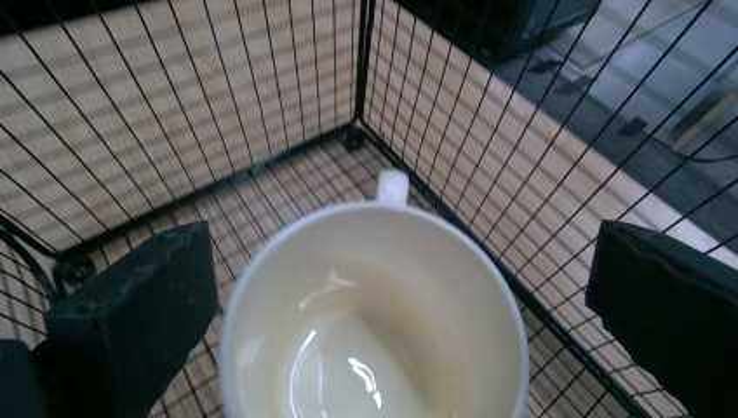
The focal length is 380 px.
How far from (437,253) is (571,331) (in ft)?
0.39

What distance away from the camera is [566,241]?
0.23 metres

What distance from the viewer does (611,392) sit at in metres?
0.18

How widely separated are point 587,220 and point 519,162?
5.9 cm

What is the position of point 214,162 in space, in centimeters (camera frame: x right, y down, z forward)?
(-10.2, -3.1, 25.2)

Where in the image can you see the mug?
(375, 331)

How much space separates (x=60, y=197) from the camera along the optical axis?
0.23m

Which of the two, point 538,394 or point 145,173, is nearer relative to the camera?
point 538,394

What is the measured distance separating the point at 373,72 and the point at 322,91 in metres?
0.05

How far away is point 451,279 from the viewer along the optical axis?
129mm

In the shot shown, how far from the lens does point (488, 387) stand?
0.375 feet

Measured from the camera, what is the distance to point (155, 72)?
0.30m

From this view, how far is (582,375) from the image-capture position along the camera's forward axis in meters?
0.19

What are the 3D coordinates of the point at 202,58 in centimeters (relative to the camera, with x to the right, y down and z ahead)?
(-13.8, -12.6, 31.5)

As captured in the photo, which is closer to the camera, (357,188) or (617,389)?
(617,389)

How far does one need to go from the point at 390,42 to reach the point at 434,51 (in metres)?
0.04

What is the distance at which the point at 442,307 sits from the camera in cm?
13.7

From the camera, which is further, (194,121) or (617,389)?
(194,121)
